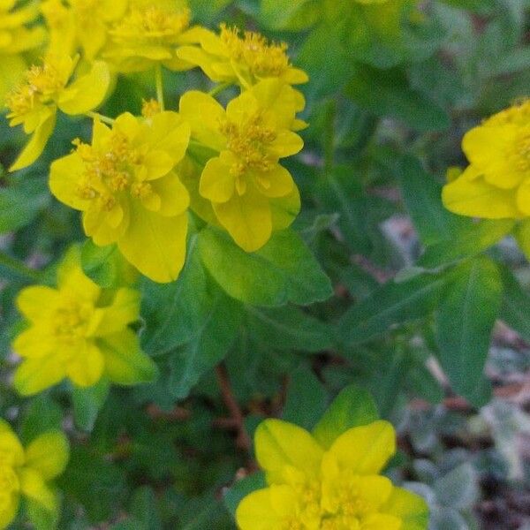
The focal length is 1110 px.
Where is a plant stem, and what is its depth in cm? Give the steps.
Pixel: (233, 408)
Edges: (218, 365), (247, 451)
Size in the image = √((247 - 218)² + (451 - 365)²) = 91 px
Actual size ≈ 2.2 cm
Distance from the camera = focal length · actual size / size in the image = 1110 · 2.2 / 91 = 26.8 cm
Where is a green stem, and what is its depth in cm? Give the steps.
Pixel: (329, 136)
Edges: (328, 171), (332, 100)
Size in the image = √((332 - 328)² + (171 - 100)²) = 71 px
Actual size ≈ 1.5 cm
Distance from the camera = focal length · actual size / size in the image = 1110 · 1.5 / 71 = 23.5 cm
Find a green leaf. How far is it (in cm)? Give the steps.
Pixel: (468, 324)
Edges: (459, 393), (480, 257)
Size in the image = √((480 - 459)² + (393 - 257)²) = 138 px
Actual size ≈ 2.5 cm
Distance from the camera = focal length · actual size / size in the image = 1110 · 2.5 / 138 = 20.1 cm
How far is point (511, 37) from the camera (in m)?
0.31
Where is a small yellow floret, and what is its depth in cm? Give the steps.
Pixel: (328, 481)
Edges: (266, 476), (423, 501)
Size in the image = √((423 - 266)² + (501 - 476)²) = 159 px
Actual size ≈ 2.6 cm
Distance from the camera = focal length · actual size / size in the image = 1110 · 2.6 / 159 = 18.2 cm
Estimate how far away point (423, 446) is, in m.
0.27
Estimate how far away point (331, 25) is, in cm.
20.2
